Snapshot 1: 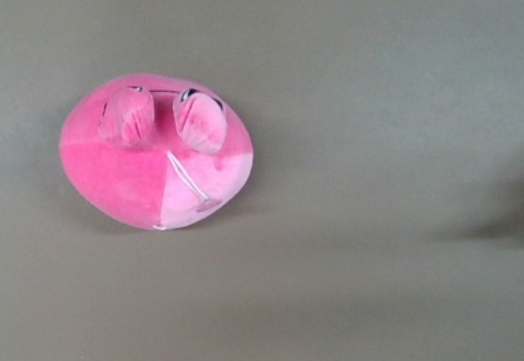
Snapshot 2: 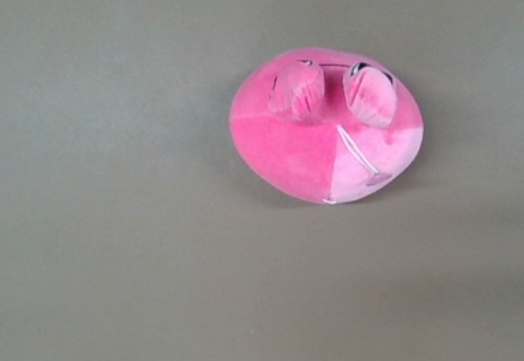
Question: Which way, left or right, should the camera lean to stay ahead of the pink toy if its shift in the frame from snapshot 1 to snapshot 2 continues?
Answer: right

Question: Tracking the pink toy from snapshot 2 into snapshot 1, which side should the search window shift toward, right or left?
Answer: left

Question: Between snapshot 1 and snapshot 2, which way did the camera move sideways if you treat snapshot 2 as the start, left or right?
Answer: right

